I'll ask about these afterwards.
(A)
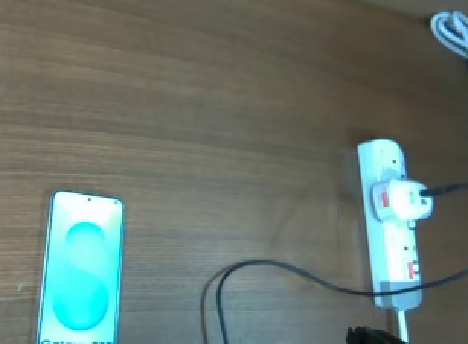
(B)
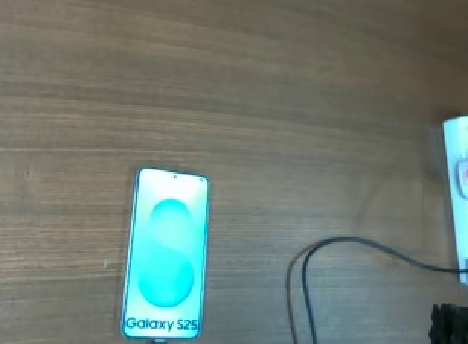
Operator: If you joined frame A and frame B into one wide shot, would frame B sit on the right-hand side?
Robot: No
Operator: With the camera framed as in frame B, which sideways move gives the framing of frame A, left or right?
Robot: Right
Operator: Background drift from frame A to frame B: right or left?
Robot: Right
